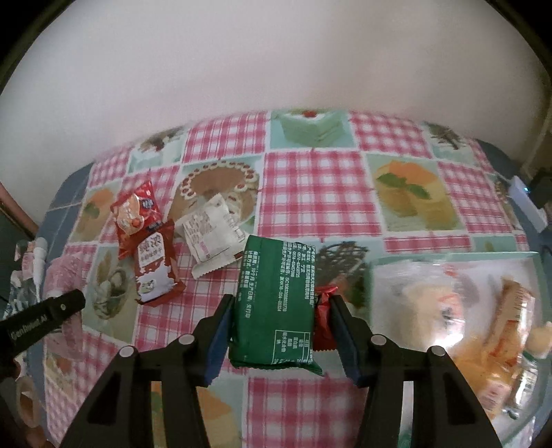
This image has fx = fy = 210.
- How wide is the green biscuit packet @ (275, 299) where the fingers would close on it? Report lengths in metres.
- 0.040 m
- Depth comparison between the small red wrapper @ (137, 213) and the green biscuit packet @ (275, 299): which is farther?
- The small red wrapper
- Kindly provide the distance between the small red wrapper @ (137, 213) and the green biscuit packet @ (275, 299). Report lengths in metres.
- 0.199 m
